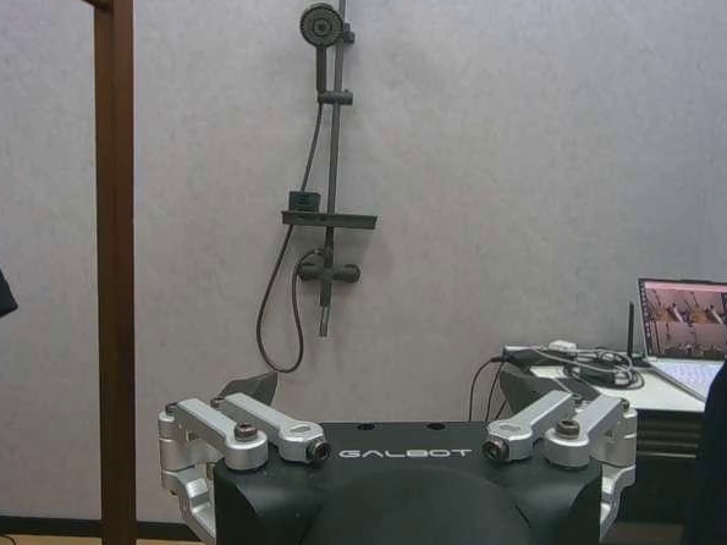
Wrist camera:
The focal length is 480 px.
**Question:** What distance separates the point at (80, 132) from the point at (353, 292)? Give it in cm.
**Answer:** about 100.6 centimetres

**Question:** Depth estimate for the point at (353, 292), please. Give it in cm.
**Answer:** about 156.3 centimetres

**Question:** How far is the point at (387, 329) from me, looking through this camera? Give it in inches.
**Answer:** about 62.0 inches

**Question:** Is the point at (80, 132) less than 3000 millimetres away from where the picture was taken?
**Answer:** yep

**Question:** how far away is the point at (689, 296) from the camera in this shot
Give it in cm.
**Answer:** about 137.9 centimetres

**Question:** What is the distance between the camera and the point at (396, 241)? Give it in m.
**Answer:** about 1.546 metres

